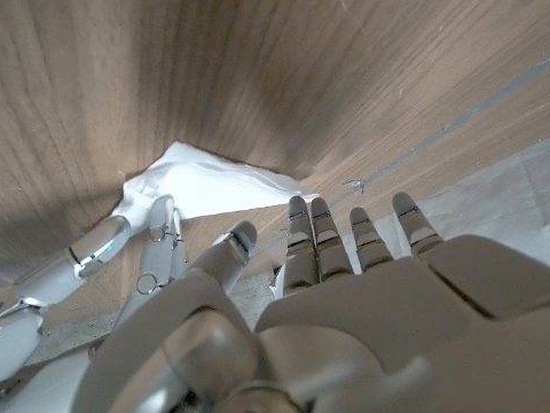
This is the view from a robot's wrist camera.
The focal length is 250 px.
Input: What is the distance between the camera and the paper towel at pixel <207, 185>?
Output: 19.7 cm
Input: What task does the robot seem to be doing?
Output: Wiping a wooden surface with a white cloth or paper towel
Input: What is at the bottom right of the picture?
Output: A robotic hand
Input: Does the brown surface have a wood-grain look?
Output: Yes, the brown surface has a wood-grain pattern.
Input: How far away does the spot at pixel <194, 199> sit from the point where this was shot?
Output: 20.9 cm
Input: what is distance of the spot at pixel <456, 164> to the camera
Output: 35.2 cm
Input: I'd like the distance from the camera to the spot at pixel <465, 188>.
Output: 43.8 cm
